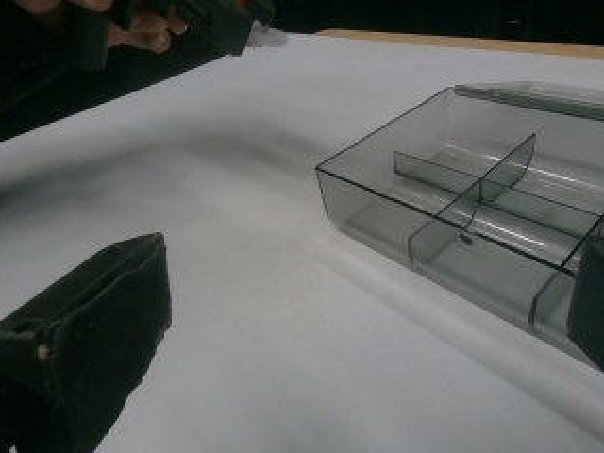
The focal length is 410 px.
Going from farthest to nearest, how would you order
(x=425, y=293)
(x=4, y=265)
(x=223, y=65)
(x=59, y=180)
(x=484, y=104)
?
(x=223, y=65) > (x=59, y=180) > (x=4, y=265) > (x=484, y=104) > (x=425, y=293)

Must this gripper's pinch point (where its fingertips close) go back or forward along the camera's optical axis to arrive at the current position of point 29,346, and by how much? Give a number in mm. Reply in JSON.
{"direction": "back", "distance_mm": 55}

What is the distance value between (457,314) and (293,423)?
8.5cm

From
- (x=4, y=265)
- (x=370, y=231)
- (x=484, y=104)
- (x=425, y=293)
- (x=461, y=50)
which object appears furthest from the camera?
(x=461, y=50)

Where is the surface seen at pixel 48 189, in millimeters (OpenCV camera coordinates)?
(-221, -32, 370)

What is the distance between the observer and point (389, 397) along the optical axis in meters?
0.16

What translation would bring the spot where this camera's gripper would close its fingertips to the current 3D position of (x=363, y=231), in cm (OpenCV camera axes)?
(1.8, -0.4, 11.1)

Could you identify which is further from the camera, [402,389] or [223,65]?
[223,65]

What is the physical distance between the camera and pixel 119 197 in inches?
13.12

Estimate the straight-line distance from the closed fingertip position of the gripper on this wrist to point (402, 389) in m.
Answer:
0.08

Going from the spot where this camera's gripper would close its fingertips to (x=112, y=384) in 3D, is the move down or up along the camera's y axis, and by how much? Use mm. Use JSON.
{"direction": "down", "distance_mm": 20}

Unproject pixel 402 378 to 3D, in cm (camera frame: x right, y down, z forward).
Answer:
(4.1, 6.1, 16.2)

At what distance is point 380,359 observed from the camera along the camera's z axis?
0.17 meters

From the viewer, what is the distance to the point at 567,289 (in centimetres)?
13.4

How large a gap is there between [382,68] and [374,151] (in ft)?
0.82

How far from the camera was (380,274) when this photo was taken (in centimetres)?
21.0

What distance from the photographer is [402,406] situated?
153mm

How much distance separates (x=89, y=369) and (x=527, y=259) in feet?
0.44

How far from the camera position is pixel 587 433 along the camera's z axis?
0.432 ft

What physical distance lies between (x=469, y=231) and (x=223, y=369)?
0.396ft

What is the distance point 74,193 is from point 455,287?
0.31 m

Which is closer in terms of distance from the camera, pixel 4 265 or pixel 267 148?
pixel 4 265

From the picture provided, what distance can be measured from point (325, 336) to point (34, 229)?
0.25m

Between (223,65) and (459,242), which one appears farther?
(223,65)

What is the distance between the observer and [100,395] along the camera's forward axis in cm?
6.8

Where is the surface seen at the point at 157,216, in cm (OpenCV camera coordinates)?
(-10.2, -0.7, 29.8)

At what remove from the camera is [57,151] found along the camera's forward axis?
17.29 inches
